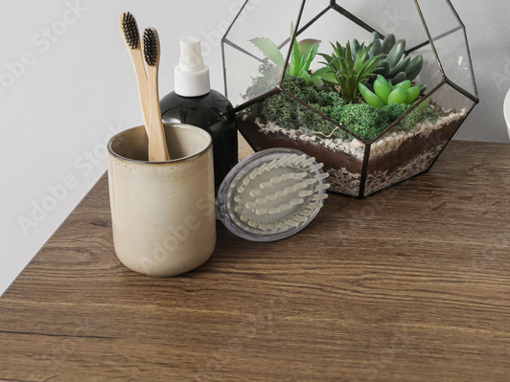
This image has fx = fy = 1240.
Between the black pump bottle and the geometric metal frame, the lens is nearest to the black pump bottle.
Of the bamboo toothbrush at <153, 108> and the spot at <95, 8>, the one farther from the camera is the spot at <95, 8>.
The geometric metal frame at <345, 11> and the black pump bottle at <203, 107> are 188 mm apart.
